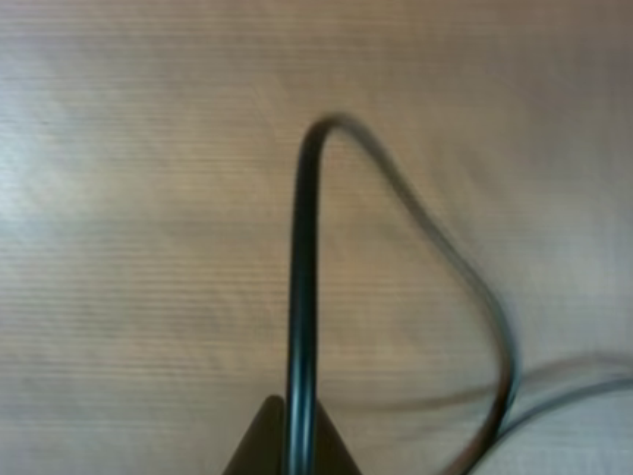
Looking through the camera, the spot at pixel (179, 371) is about 6.7 inches away.
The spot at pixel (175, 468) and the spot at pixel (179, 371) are 1.5 inches apart.
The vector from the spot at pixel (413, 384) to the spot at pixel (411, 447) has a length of 1.0 inches.
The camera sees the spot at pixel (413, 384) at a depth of 6.9 inches.
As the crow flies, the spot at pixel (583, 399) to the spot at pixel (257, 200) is 5.6 inches.
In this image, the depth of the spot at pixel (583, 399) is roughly 7.1 inches.
